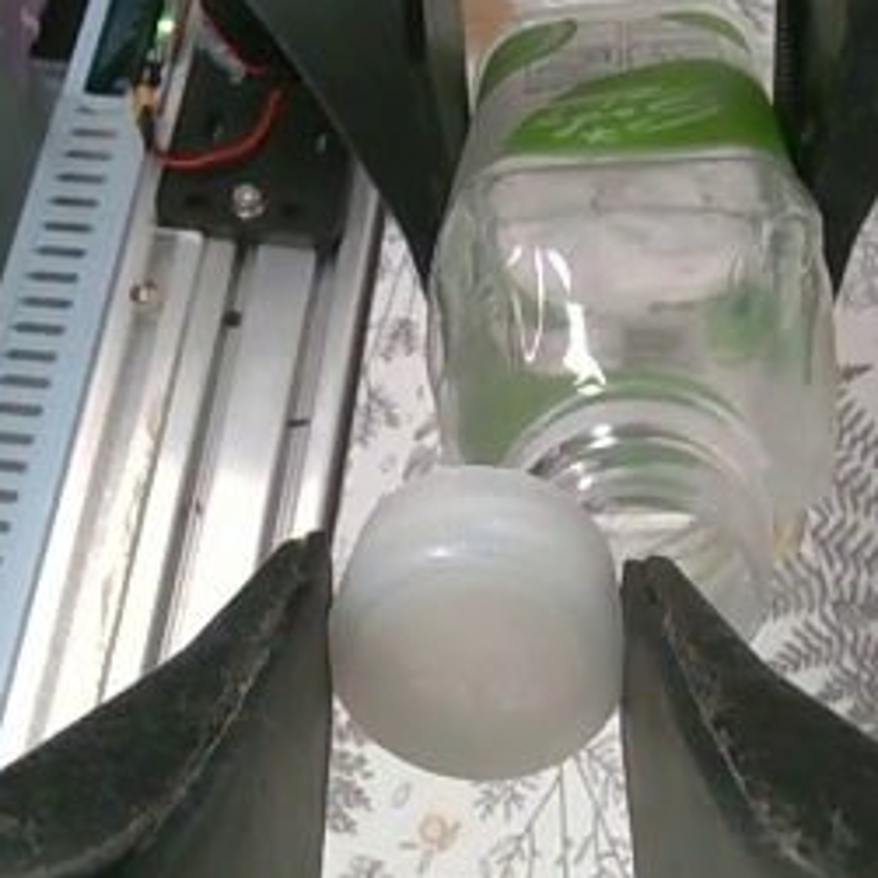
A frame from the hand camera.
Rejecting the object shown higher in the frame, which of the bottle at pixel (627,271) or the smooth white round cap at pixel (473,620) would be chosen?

the smooth white round cap

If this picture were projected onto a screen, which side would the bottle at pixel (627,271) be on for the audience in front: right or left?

right

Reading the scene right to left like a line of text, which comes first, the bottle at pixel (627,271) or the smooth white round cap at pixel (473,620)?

the bottle

